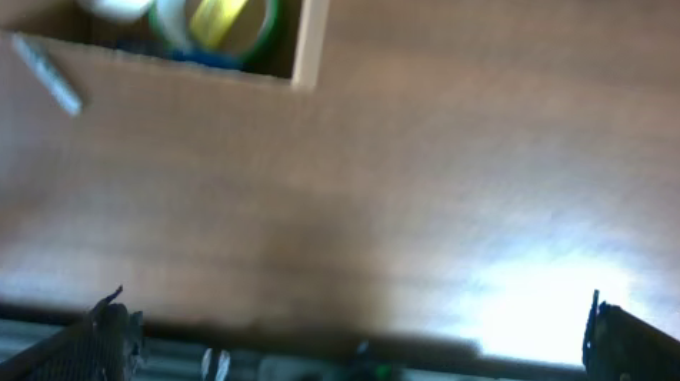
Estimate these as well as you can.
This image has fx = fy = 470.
lateral and vertical TCP move to the pale tape roll seen at (119, 2) ... left: 17.2 centimetres / up: 3.8 centimetres
